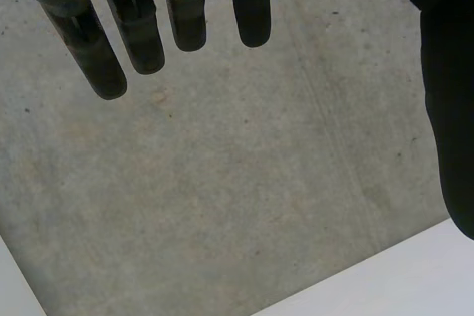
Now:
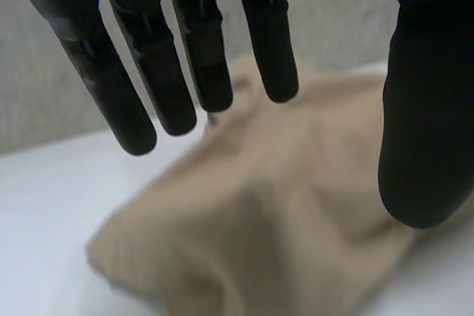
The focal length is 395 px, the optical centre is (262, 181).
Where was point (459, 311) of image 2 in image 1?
out of view
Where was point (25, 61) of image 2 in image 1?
[225, 244]
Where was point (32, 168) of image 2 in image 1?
out of view
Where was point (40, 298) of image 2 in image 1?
out of view
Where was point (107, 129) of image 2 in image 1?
[302, 291]
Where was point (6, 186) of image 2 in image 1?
out of view
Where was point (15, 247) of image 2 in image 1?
out of view
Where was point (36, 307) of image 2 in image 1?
out of view
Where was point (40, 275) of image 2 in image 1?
out of view
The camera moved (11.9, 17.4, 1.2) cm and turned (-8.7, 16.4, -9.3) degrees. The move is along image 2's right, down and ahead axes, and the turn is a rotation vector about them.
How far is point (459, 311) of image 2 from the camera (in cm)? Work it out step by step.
Same point in image 1: out of view, so can't triangulate
Depth: about 34.3 cm
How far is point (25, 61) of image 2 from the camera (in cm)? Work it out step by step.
Same point in image 1: (225, 244)
Lens distortion: small
Corrected for the turn = (225, 244) rotated by (8.7, -16.4, 9.3) degrees = (100, 169)
Disparity in y = 169 - 61 = 108 px
Pixels from centre = 169 - 181 = -12 px
Depth = (focal length * move down - pixels from centre * move ahead) / disparity = (395 * 17.4 - (-12) * 1.2) / 108 = (6873 - (-14.4)) / 108 = 6887.4 / 108 = 63.8 cm
